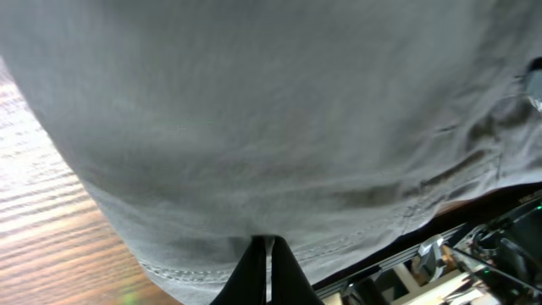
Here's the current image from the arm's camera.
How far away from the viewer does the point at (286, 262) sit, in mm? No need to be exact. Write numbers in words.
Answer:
Seventy-three millimetres
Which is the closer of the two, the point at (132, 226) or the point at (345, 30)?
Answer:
The point at (345, 30)
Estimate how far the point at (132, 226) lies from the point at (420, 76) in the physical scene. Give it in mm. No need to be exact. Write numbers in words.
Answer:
One hundred forty-three millimetres
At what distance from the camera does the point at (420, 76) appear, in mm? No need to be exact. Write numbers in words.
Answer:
One hundred twenty-four millimetres
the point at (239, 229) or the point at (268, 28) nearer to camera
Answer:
The point at (268, 28)
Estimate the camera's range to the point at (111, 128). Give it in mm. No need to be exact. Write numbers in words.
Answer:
Eighty-six millimetres
